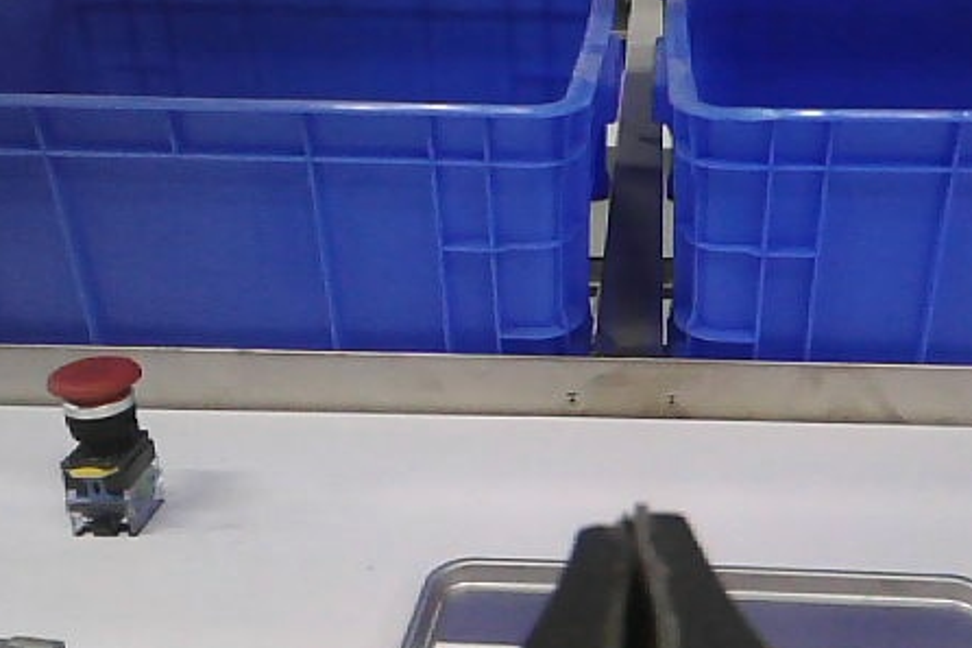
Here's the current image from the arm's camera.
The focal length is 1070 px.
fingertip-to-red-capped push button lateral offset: 23.3 centimeters left
